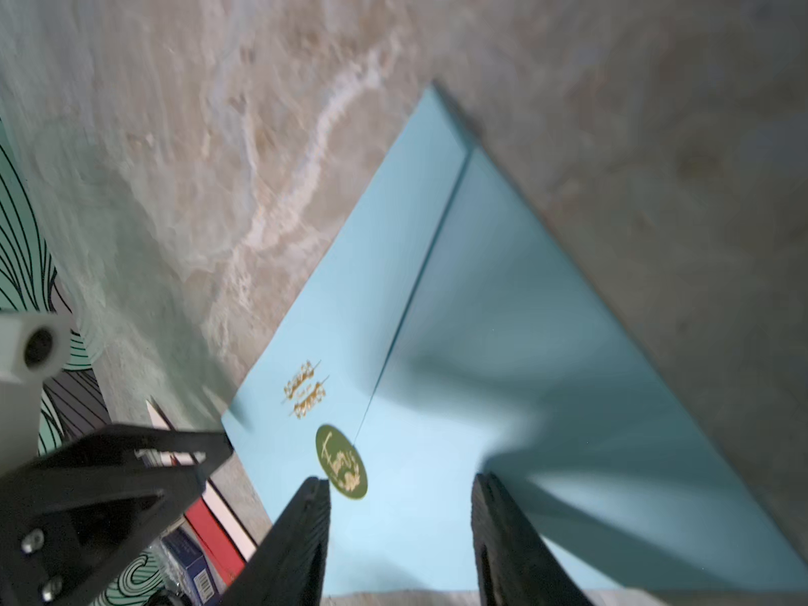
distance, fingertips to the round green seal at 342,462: 5.1 centimeters
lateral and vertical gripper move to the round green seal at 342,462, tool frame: 2.2 centimeters left, 3.0 centimeters down
